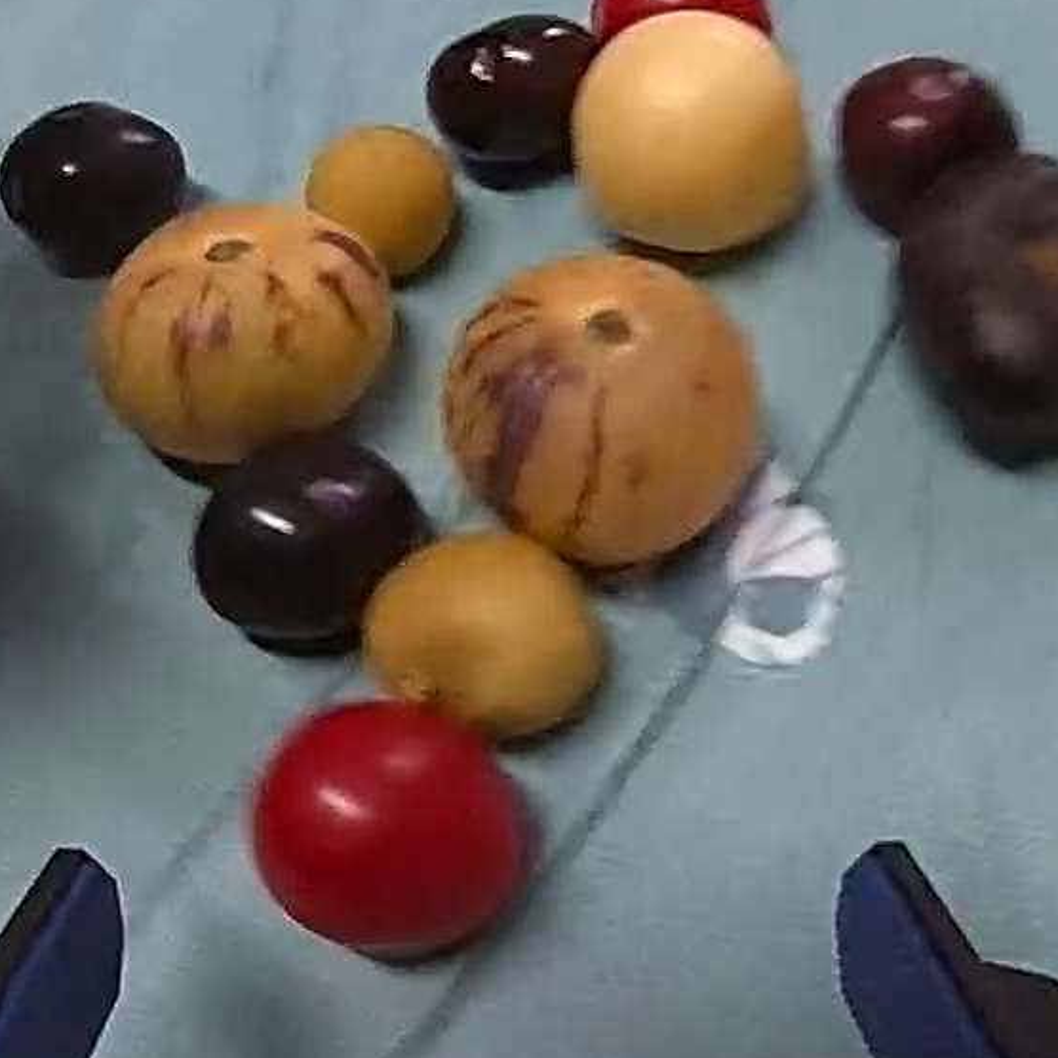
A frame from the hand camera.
Looking at the image, the tan fruit @ [248, 326] is positioned relative to the red tomato @ [385, 824] in this vertical direction: up.
Centring the tan fruit @ [248, 326] horizontally in the photo means moving it to the right.
